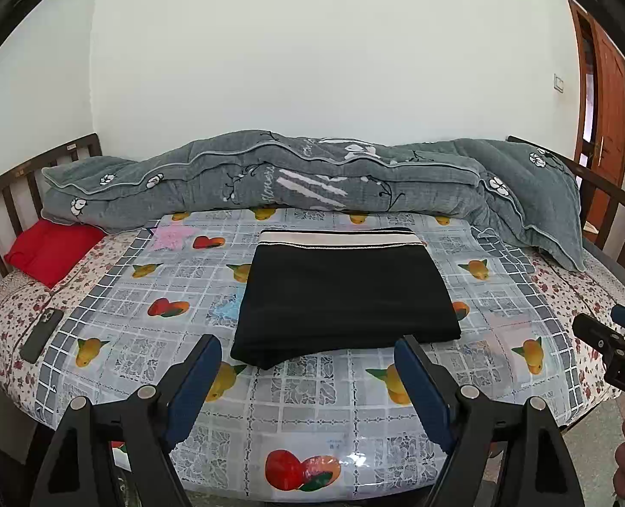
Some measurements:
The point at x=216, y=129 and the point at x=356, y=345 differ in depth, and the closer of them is the point at x=356, y=345.
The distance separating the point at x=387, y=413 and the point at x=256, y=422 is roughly 15 cm.
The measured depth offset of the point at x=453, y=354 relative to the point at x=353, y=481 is 12 cm.
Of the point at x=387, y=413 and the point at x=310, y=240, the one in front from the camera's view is the point at x=387, y=413.
